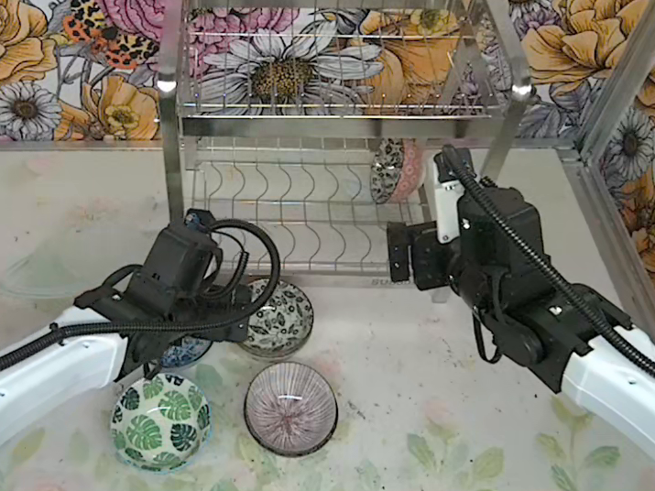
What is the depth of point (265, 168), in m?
1.150
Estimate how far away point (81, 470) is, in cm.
86.7
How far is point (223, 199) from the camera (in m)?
1.110
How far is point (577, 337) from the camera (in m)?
0.547
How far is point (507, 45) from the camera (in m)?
0.767
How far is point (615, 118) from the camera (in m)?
1.208
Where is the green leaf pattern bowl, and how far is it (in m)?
(160, 421), 0.880 m
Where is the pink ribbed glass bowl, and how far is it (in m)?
(291, 409), 0.898 m
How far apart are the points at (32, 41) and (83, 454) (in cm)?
62.6
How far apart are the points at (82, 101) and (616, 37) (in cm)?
88.0
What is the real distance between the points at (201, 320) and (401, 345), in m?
0.349
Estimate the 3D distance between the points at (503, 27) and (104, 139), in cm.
72.1
